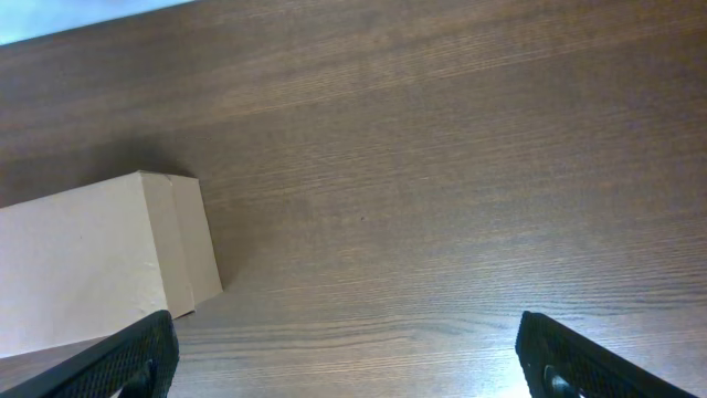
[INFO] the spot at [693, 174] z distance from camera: 357 mm.
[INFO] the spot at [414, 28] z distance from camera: 395 mm.
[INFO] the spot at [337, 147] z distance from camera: 400 mm.
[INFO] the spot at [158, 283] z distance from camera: 309 mm.
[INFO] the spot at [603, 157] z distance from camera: 367 mm.
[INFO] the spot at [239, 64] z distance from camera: 417 mm.
